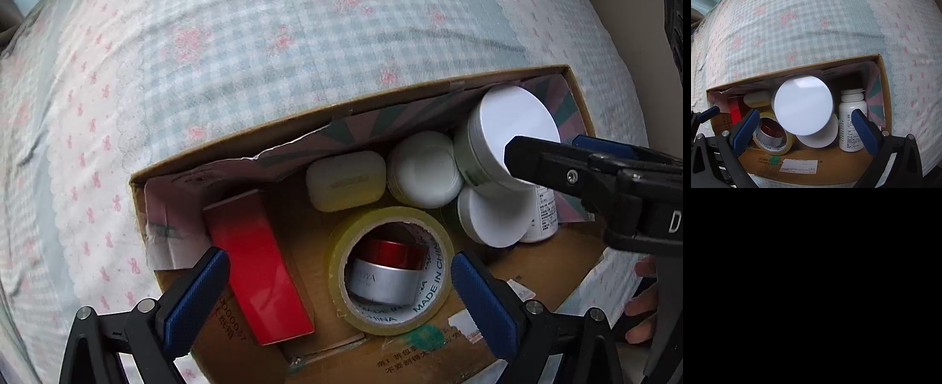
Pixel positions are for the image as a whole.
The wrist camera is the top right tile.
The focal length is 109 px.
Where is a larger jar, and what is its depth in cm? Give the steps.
Pixel: (803, 105)
Edges: (792, 78), (814, 133)
Size in the image = √((814 - 792)² + (133 - 78)²) = 59 px
Real size ≈ 6.3 cm
Distance from the camera = focal length · real size / size in the image = 109 · 6.3 / 59 = 11.6 cm
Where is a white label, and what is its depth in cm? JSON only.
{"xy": [798, 166], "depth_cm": 14.3}
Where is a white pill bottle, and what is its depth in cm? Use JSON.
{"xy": [844, 123], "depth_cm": 14.8}
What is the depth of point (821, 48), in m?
0.201
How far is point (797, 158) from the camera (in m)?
0.164
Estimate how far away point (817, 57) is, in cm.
20.3
